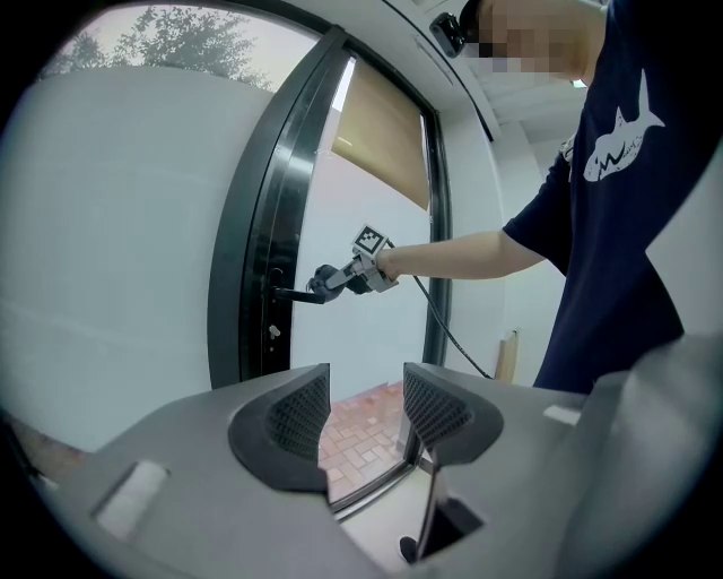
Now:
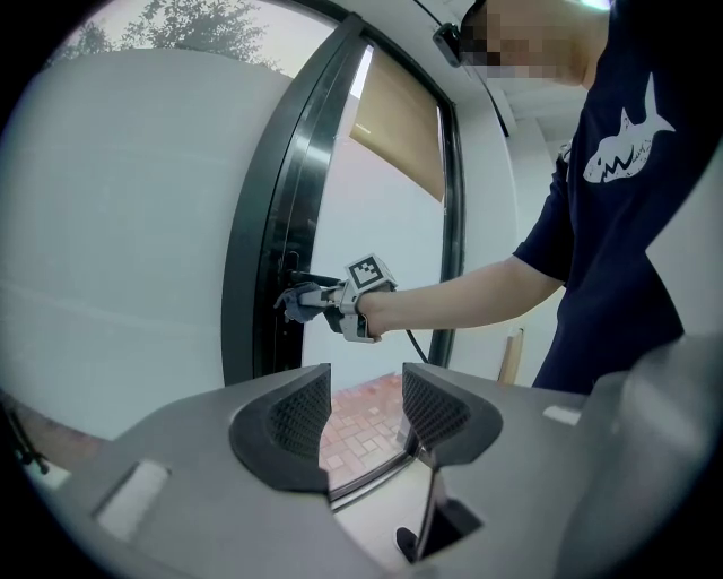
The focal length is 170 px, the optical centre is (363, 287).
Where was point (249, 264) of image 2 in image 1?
[232, 281]
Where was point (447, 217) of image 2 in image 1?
[434, 225]
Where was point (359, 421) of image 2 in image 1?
[355, 433]
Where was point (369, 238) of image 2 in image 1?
hidden
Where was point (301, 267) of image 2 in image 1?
[285, 283]
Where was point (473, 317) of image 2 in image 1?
moved
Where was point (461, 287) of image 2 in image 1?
moved
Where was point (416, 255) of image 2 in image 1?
hidden
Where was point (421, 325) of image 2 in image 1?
moved
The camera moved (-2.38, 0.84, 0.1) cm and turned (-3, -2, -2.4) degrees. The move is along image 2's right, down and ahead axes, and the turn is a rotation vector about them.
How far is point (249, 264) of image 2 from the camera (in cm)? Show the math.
Same point in image 1: (232, 281)
Lens distortion: too large to triangulate
Depth by eye ≈ 28.7 cm
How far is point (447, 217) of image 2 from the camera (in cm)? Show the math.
Same point in image 1: (434, 225)
Lens distortion: too large to triangulate
Depth by eye ≈ 86.9 cm
